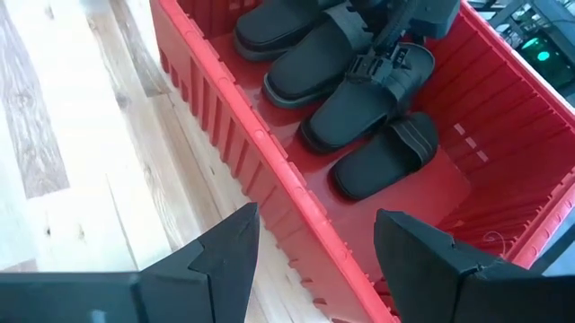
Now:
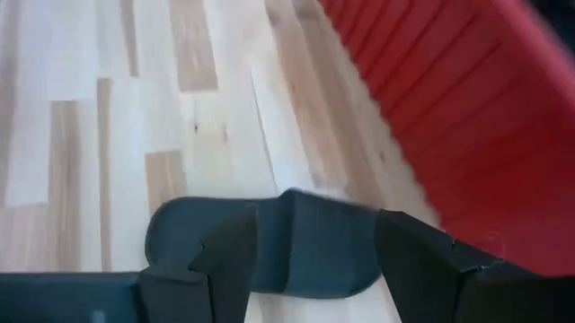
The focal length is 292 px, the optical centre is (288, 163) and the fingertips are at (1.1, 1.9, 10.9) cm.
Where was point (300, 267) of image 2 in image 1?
out of view
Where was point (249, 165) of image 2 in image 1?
[108, 253]
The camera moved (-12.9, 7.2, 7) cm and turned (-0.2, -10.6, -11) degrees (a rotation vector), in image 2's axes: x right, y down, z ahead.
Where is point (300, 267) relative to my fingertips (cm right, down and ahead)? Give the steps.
Same point in image 1: out of view, so can't triangulate
Depth by eye ≈ 24.9 cm
Right of the camera = (x - centre x) × depth / focal length = (300 - 288) × 24.9 / 292 = 1.0 cm
Down from the camera = (y - centre y) × depth / focal length = (267 - 163) × 24.9 / 292 = 8.9 cm
From the fingertips = (right, down, depth) - fingertips = (1.0, 8.9, 24.9) - (1.1, 1.9, 10.9) = (-0.1, 7.0, 14.0) cm
Between the fingers? no
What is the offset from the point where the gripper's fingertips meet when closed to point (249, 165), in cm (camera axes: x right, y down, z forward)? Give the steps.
Same point in image 1: (108, 253)
Lens distortion: small
Corrected for the turn = (108, 253) rotated by (0.2, 10.6, 11) degrees = (163, 216)
Disparity in x = 163 - 249 = -86 px
Pixels from centre = 163 - 288 = -125 px
Depth = (focal length × move right - pixels from centre × move ahead) / disparity = (292 × (-12.9) - (-125) × 7) / (-86) = (-3766.8 - (-875)) / (-86) = -2891.8 / (-86) = 33.6 cm
Right of the camera = (x - centre x) × depth / focal length = (249 - 288) × 33.6 / 292 = -4.5 cm
Down from the camera = (y - centre y) × depth / focal length = (165 - 163) × 33.6 / 292 = 0.2 cm
From the fingertips = (right, down, depth) - fingertips = (-4.5, 0.2, 33.6) - (1.1, 1.9, 10.9) = (-5.6, -1.7, 22.7) cm
Between the fingers? no
